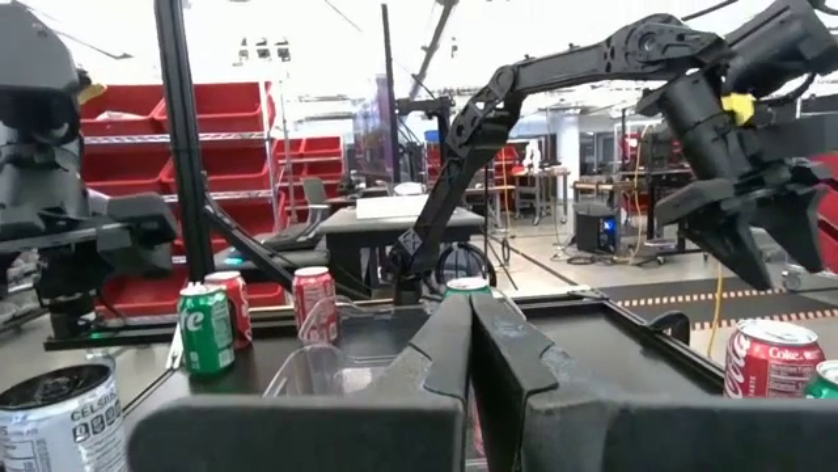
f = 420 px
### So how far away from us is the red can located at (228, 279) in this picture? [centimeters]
68.3 centimeters

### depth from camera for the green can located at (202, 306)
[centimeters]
60.6 centimeters

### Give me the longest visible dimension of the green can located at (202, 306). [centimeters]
13.4 centimeters

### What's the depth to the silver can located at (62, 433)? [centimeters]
24.4 centimeters

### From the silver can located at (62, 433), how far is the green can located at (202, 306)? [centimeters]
37.9 centimeters

